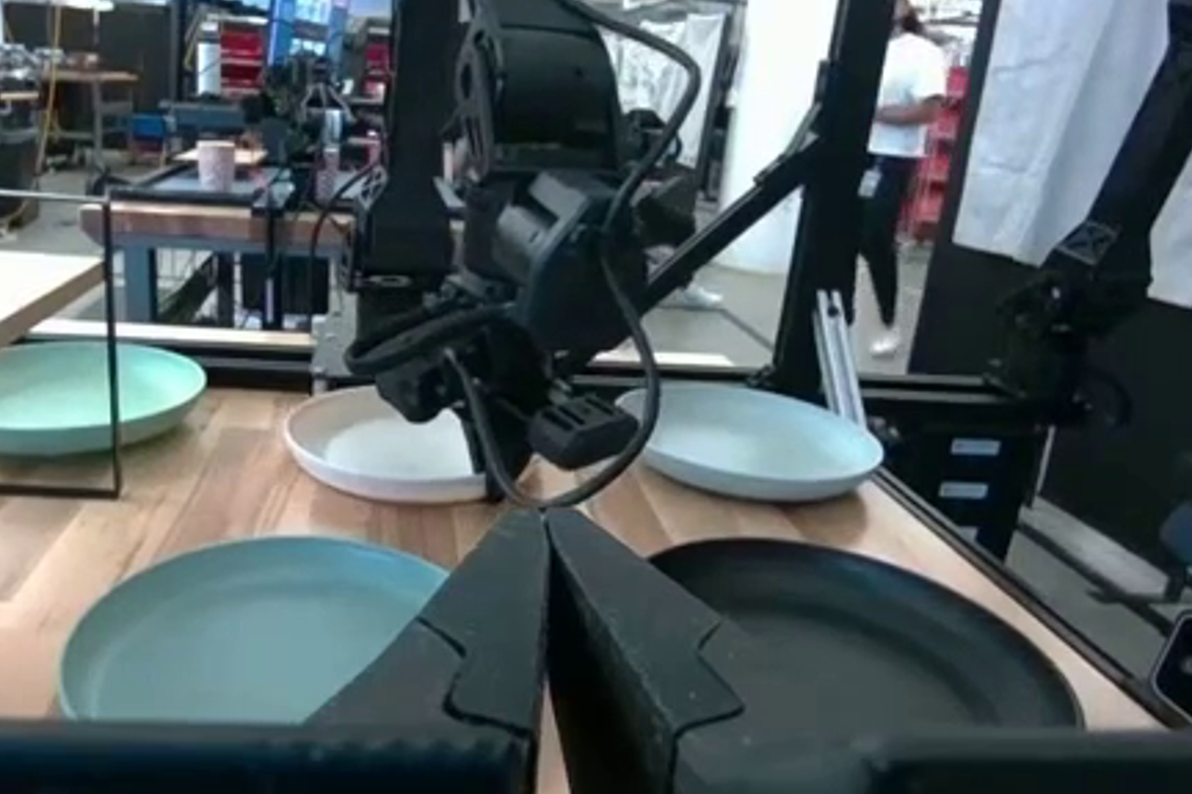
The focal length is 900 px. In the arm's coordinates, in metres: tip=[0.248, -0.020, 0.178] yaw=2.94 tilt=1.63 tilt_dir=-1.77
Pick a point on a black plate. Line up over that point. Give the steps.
Black plate: at (889, 657)
Spot straight below the gripper: below the image
Offset right in the image ≈ 0.205 m
Offset up in the image ≈ 0.281 m
Image right, in the arm's axes = (cos(yaw), sin(yaw)) = (cos(2.94), sin(2.94)) = (-0.980, 0.200)
Image up, in the arm's axes = (-sin(yaw), cos(yaw)) = (-0.200, -0.980)
Move = offset right × image right + offset up × image up = 0.205 × (-0.980, 0.200) + 0.281 × (-0.200, -0.980) = (-0.257, -0.234) m
Goal = tip + move = (0.248, -0.020) + (-0.257, -0.234) = (-0.009, -0.254) m
Length of the move = √((-0.257)² + (-0.234)²) = 0.348 m
Lined up already (within 0.02 m)? 0.348 ≥ 0.02, so no
